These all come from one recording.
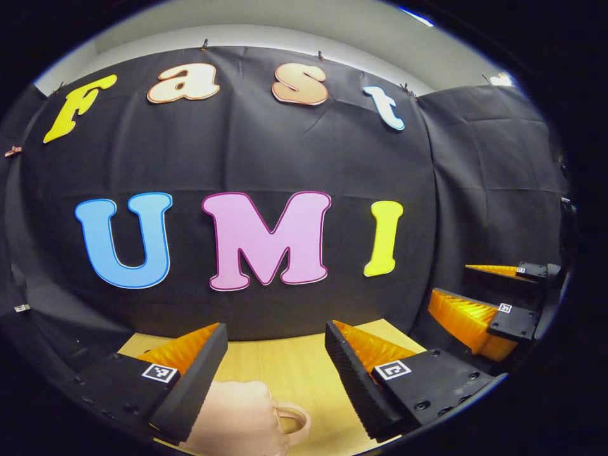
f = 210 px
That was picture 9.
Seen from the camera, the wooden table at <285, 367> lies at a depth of 54 centimeters.
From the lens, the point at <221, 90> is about 43 centimeters away.
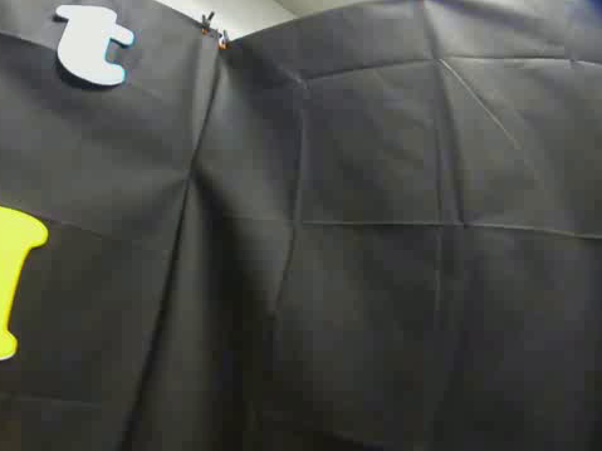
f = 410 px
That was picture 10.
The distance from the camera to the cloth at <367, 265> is 60 centimeters.
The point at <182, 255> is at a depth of 80 centimeters.
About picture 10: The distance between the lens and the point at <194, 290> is 76 centimeters.
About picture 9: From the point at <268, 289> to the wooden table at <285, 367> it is 34 centimeters.
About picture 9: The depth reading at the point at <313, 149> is 56 centimeters.
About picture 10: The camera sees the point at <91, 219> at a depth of 68 centimeters.
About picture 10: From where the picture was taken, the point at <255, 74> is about 88 centimeters away.
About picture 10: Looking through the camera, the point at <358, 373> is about 54 centimeters away.
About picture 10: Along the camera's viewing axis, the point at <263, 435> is 57 centimeters out.
